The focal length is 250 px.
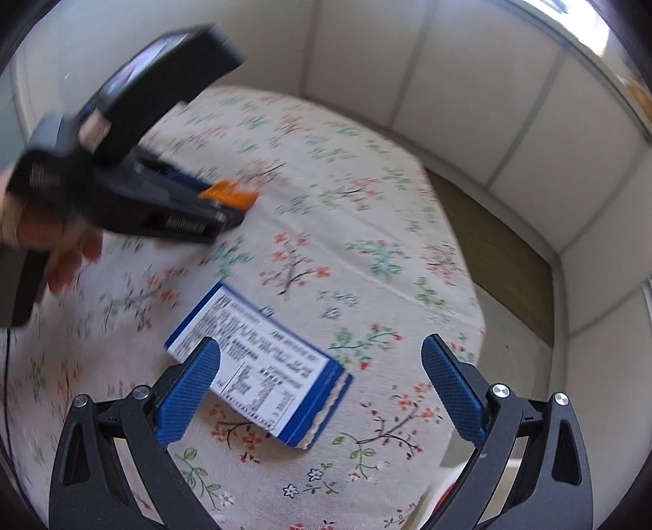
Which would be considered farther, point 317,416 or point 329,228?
point 329,228

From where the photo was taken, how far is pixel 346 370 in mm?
142

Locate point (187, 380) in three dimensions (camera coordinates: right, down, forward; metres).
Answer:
(-0.048, 0.040, 0.075)

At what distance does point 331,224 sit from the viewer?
0.712ft

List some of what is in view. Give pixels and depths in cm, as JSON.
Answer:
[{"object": "blue-and-white printed wrapper", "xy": [260, 367], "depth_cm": 12.8}, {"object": "peel", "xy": [227, 193], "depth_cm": 21.0}]

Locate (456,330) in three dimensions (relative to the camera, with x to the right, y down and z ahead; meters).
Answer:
(0.114, 0.051, 0.184)

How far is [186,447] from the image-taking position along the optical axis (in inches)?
4.15

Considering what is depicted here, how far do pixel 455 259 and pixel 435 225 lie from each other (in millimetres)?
46

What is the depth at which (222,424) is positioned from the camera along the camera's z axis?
0.119m

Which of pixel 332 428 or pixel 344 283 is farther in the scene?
pixel 344 283

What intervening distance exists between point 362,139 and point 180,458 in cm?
38.2

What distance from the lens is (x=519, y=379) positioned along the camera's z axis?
0.427 metres

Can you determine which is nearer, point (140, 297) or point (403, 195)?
point (140, 297)

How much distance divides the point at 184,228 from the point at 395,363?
0.515 ft

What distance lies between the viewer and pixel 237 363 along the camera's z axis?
126mm

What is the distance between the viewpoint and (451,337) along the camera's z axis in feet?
0.588

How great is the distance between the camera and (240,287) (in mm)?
172

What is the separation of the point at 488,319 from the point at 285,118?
602 mm
